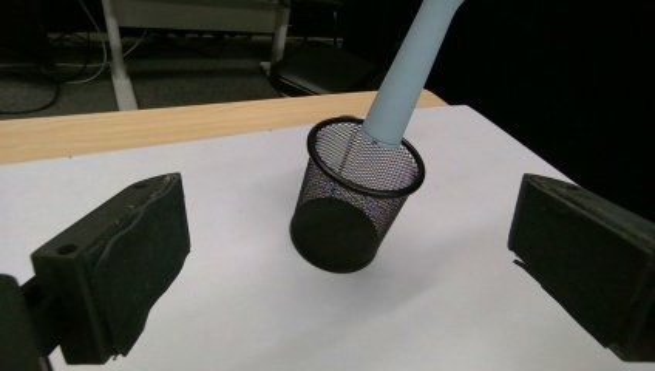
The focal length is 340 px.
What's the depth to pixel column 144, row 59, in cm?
approx. 167.6 cm
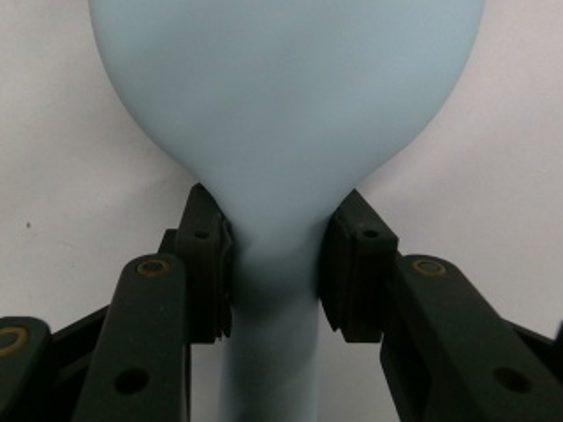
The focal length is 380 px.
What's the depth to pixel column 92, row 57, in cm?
approx. 9.6 cm
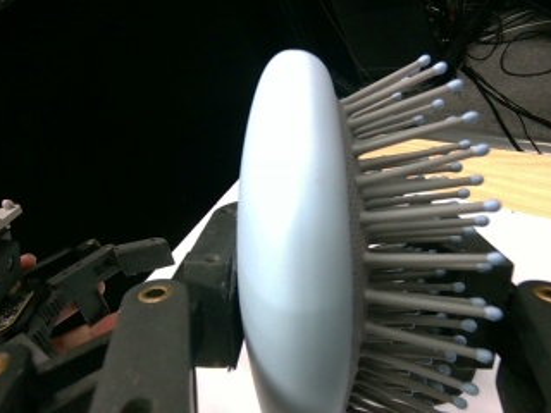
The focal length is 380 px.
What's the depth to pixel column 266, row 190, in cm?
approx. 6.4 cm
